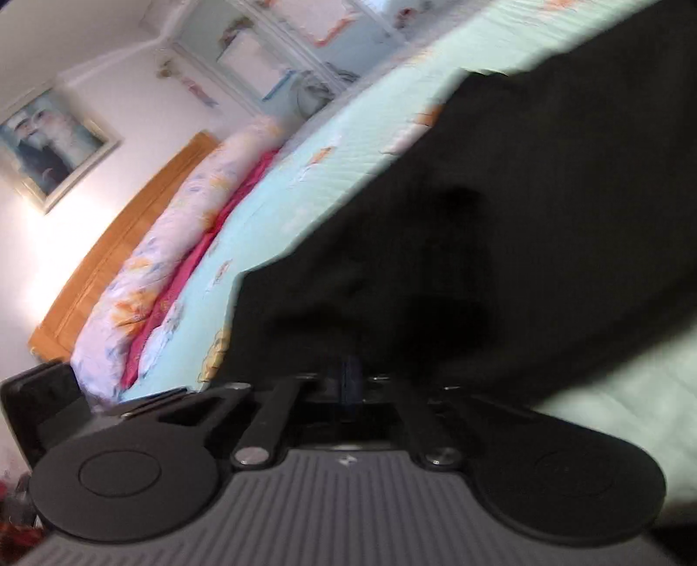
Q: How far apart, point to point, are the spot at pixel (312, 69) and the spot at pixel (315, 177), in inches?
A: 87.5 in
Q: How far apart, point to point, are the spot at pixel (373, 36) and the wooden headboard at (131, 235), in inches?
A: 82.8 in
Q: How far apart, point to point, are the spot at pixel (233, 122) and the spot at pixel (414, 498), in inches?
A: 113.4 in
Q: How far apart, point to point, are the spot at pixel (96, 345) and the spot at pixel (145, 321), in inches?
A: 8.4 in
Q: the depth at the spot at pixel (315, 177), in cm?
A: 58.2 cm
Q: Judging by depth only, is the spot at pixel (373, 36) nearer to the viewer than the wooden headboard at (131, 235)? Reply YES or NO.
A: NO
